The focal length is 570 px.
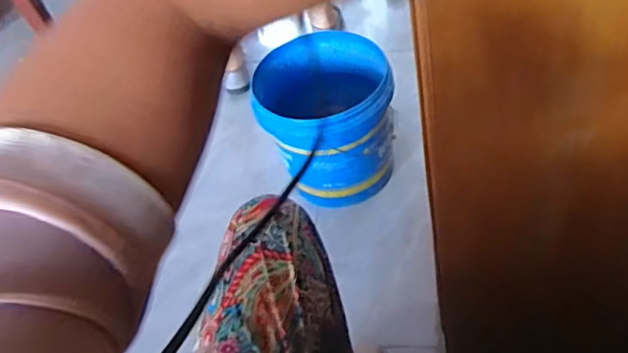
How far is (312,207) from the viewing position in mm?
1184

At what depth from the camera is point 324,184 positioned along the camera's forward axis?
1.13 m

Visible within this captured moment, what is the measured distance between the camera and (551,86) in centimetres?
41.6

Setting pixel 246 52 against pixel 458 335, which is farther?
pixel 246 52

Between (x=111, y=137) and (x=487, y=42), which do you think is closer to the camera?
(x=111, y=137)

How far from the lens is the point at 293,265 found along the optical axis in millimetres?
624

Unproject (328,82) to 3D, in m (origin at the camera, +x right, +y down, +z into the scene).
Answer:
(0.033, -0.202, 1.213)

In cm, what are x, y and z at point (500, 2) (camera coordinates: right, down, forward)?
(12.9, -12.0, 37.1)

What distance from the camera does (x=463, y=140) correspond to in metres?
0.48

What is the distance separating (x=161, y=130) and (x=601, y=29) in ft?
1.00

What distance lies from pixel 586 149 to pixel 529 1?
0.16 meters

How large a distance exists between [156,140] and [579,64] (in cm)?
31.0

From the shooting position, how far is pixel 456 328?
2.697 ft

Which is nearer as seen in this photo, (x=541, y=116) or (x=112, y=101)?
(x=112, y=101)

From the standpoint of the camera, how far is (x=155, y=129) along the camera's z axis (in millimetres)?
241

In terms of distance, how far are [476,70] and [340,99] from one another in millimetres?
811

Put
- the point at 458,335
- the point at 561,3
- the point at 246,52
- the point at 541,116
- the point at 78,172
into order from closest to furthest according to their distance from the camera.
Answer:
the point at 78,172 < the point at 561,3 < the point at 541,116 < the point at 458,335 < the point at 246,52

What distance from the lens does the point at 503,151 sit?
0.48 meters

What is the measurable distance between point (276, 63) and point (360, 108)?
0.28 metres

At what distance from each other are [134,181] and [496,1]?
271 millimetres

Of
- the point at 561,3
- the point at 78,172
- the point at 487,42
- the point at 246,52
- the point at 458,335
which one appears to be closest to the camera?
the point at 78,172

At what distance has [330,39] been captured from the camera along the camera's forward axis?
1.20 metres

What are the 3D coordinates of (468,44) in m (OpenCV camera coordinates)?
(0.114, -0.098, 0.403)
